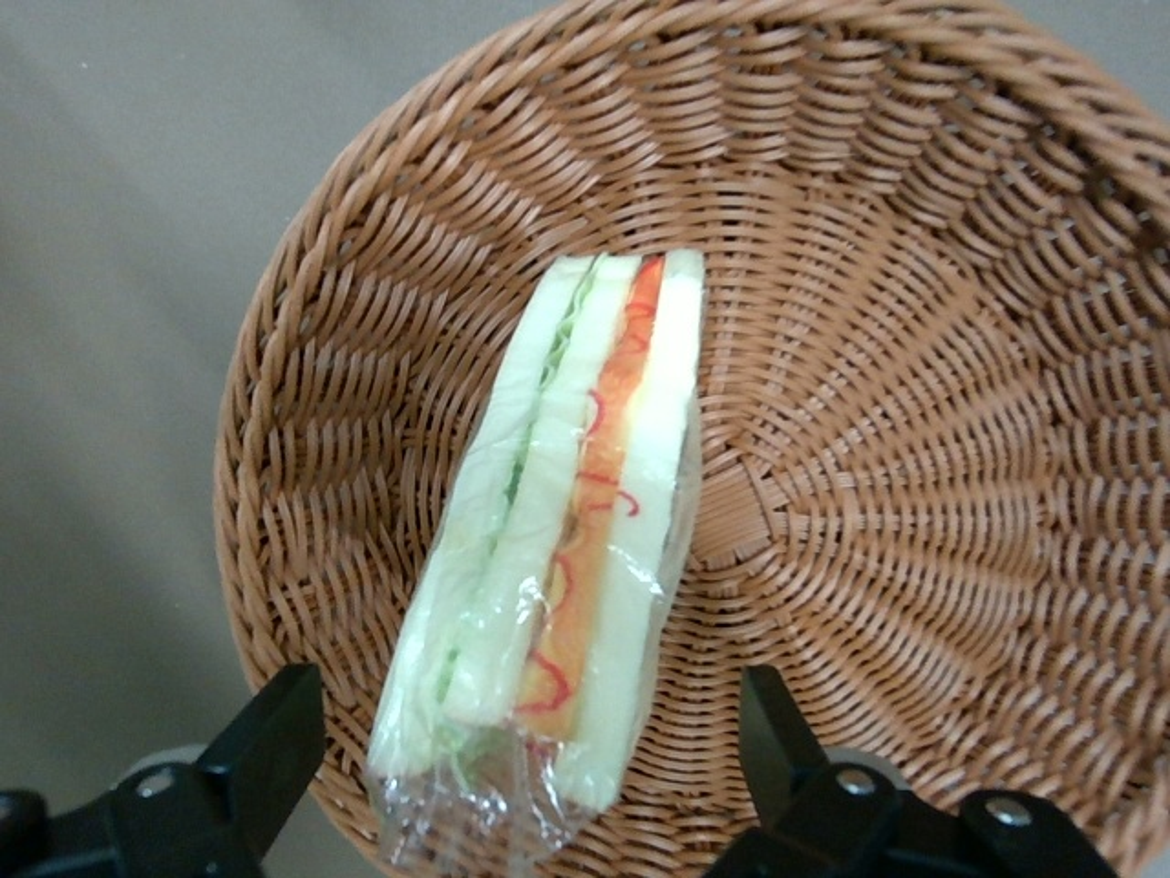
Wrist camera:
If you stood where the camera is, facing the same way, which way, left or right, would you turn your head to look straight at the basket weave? right
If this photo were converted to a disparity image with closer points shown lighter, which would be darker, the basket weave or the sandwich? the basket weave
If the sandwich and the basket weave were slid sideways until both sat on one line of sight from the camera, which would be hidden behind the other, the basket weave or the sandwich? the basket weave
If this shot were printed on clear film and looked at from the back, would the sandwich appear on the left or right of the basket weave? right
